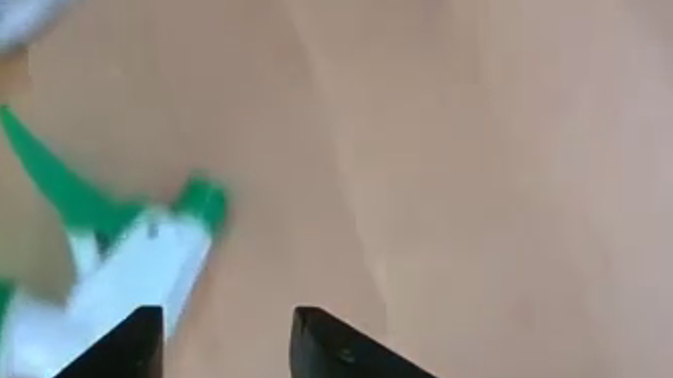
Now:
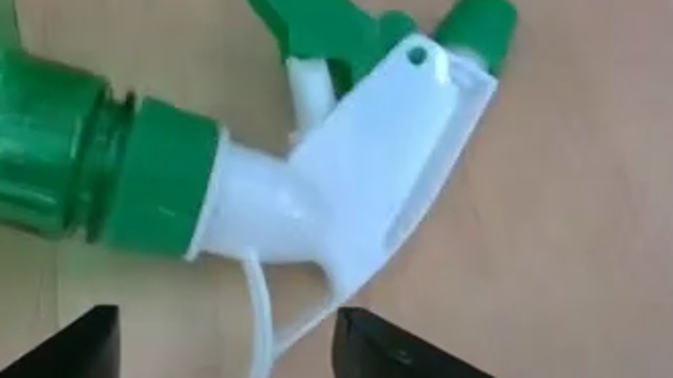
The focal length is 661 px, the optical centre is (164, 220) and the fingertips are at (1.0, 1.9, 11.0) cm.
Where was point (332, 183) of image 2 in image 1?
[98, 320]
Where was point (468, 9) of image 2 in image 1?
[193, 188]
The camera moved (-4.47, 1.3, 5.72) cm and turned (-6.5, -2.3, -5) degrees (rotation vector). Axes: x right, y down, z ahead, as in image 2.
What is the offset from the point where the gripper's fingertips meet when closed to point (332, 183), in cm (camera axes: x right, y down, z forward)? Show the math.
Match in image 1: (98, 320)
Lens distortion: small
With the camera's turn undone = (98, 320) rotated by (6.5, 2.3, 5) degrees = (120, 239)
Parallax in x = 120 - 332 = -212 px
Pixels from centre = 120 - 164 = -44 px
Depth = (focal length * move right - pixels from centre * move ahead) / parallax = (661 * (-4.47) - (-44) * 5.72) / (-212) = (-2954.67 - (-251.68)) / (-212) = -2702.99 / (-212) = 12.7 cm
Right of the camera = (x - centre x) * depth / focal length = (332 - 164) * 12.7 / 661 = 3.2 cm
Down from the camera = (y - centre y) * depth / focal length = (183 - 220) * 12.7 / 661 = -0.7 cm
From the fingertips = (right, down, depth) - fingertips = (3.2, -0.7, 12.7) - (1.0, 1.9, 11.0) = (2.2, -2.6, 1.7) cm
If I closed now, would that point be between the fingertips? no
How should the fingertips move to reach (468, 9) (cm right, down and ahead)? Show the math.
Match in image 1: (193, 188)
Lens distortion: small
With the camera's turn undone = (193, 188) rotated by (6.5, 2.3, 5) degrees = (226, 116)
Parallax in x = 226 - 468 = -242 px
Pixels from centre = 226 - 164 = 62 px
Depth = (focal length * move right - pixels from centre * move ahead) / parallax = (661 * (-4.47) - 62 * 5.72) / (-242) = (-2954.67 - 354.64) / (-242) = -3309.31 / (-242) = 13.7 cm
Right of the camera = (x - centre x) * depth / focal length = (468 - 164) * 13.7 / 661 = 6.3 cm
Down from the camera = (y - centre y) * depth / focal length = (9 - 220) * 13.7 / 661 = -4.4 cm
From the fingertips = (right, down, depth) - fingertips = (6.3, -4.4, 13.7) - (1.0, 1.9, 11.0) = (5.3, -6.3, 2.7) cm
If I closed now, would that point be between the fingertips? no
